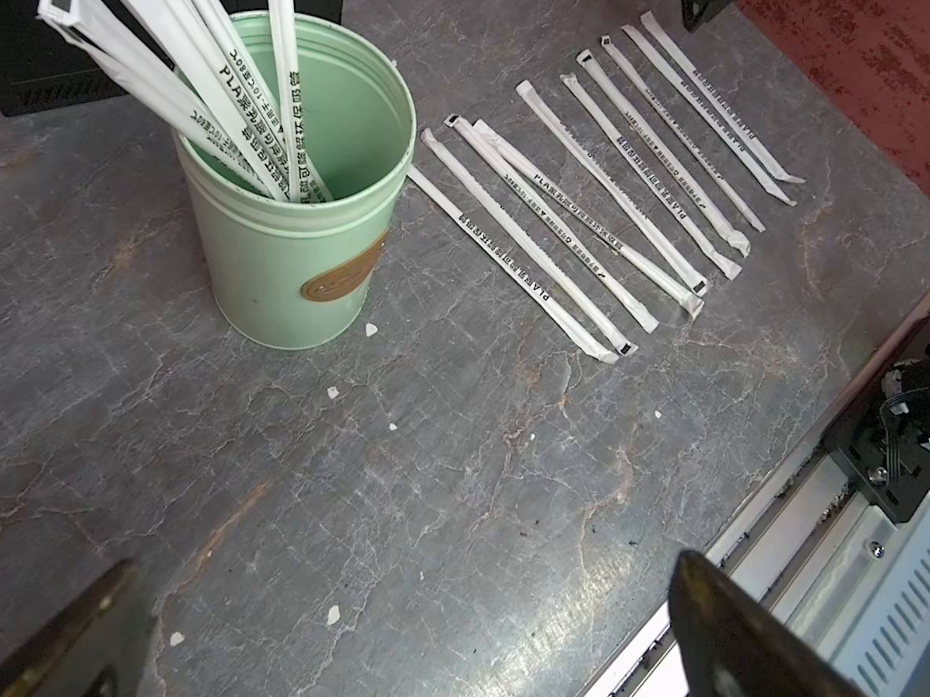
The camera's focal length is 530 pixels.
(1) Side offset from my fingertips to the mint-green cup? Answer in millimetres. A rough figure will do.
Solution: 53 mm to the left.
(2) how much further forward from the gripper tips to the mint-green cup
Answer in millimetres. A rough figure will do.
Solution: Roughly 155 mm.
